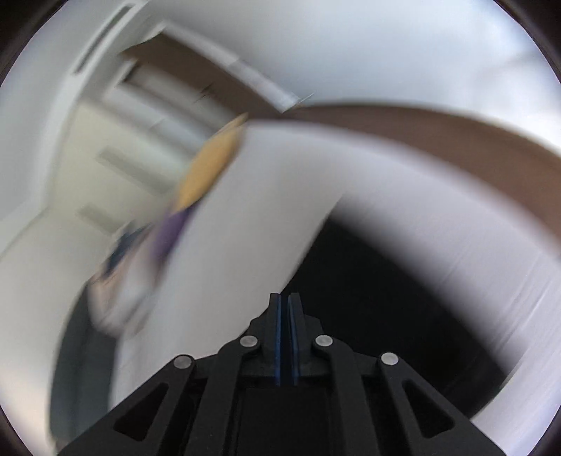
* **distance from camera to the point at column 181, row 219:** 124 centimeters
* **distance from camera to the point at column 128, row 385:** 91 centimeters
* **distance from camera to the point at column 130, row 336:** 123 centimeters
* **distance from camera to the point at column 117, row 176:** 218 centimeters
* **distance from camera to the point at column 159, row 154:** 230 centimeters
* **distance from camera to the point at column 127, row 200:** 236 centimeters
